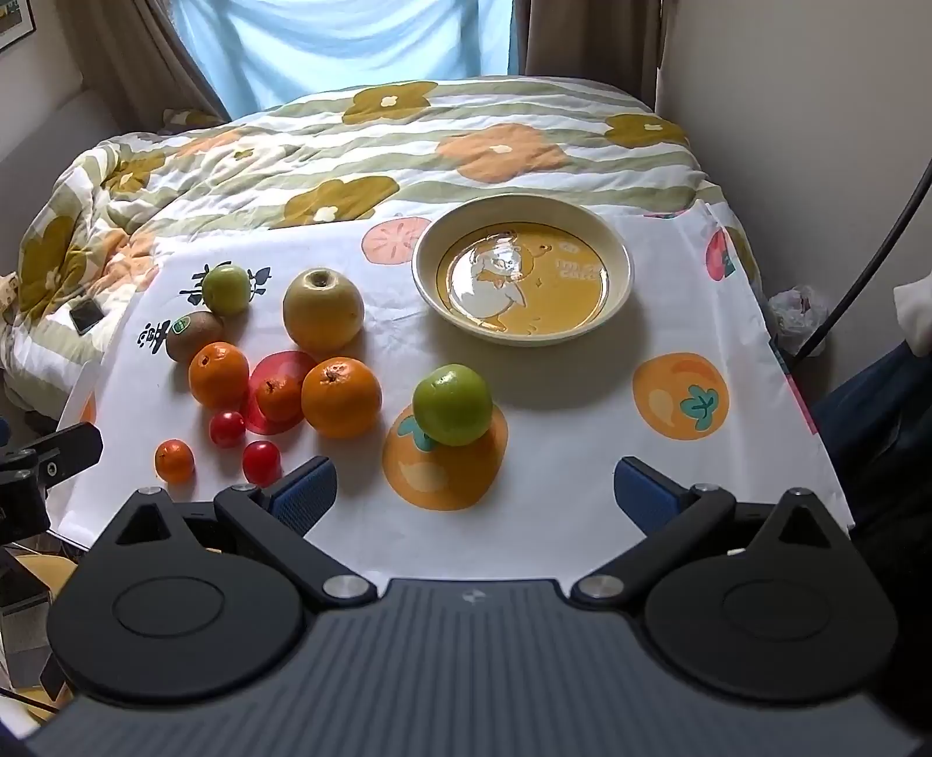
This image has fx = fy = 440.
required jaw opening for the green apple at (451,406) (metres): 0.05
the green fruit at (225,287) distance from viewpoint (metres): 0.37
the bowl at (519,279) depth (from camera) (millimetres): 392
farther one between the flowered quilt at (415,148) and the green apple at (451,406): flowered quilt
